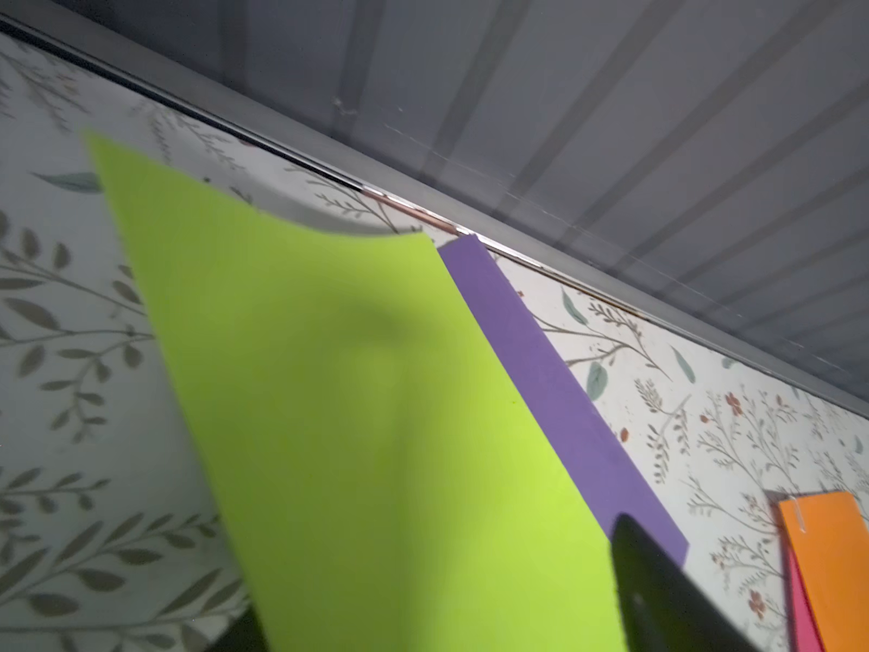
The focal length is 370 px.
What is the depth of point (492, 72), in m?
0.19
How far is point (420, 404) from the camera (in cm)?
16.2
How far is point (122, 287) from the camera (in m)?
0.13
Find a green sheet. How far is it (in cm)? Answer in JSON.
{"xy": [351, 395], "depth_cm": 14.9}
